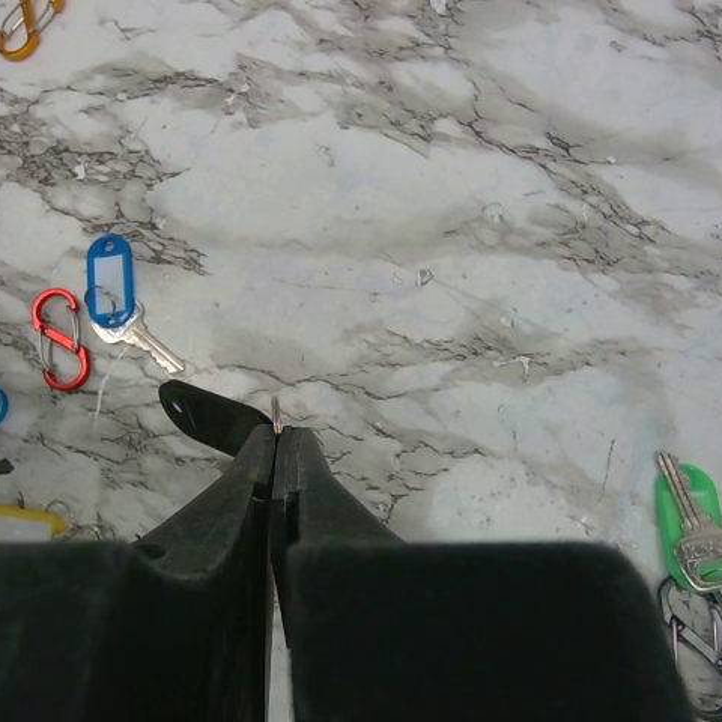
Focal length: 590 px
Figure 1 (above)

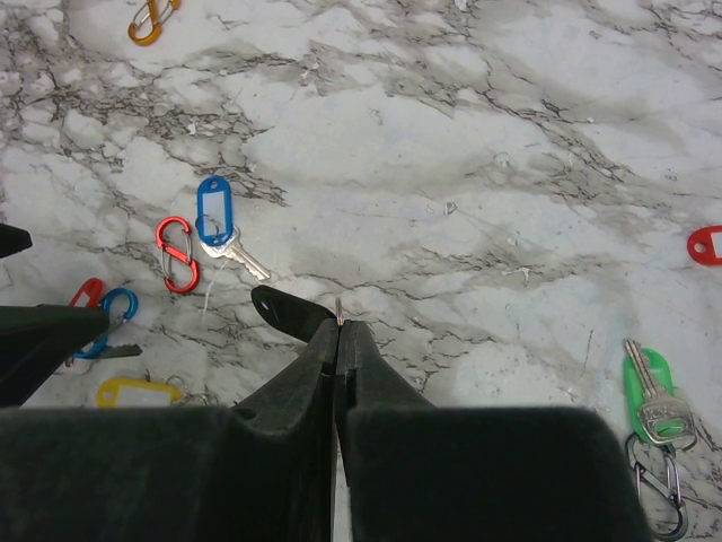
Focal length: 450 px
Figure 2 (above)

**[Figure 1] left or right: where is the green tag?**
Right.

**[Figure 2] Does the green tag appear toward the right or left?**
Right.

